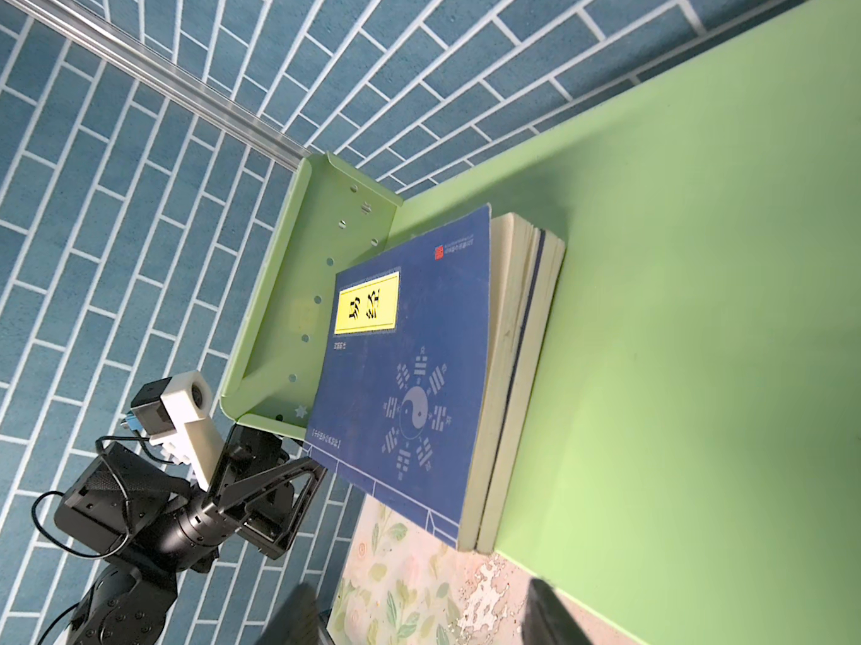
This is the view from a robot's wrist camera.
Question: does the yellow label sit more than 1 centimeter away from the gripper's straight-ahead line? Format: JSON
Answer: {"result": true}

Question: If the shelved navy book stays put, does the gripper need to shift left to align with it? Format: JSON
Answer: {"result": false}

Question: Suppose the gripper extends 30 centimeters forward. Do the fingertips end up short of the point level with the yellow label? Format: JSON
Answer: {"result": false}

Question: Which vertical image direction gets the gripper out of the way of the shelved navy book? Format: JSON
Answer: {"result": "down"}

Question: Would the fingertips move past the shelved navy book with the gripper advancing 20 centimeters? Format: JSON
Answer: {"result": true}

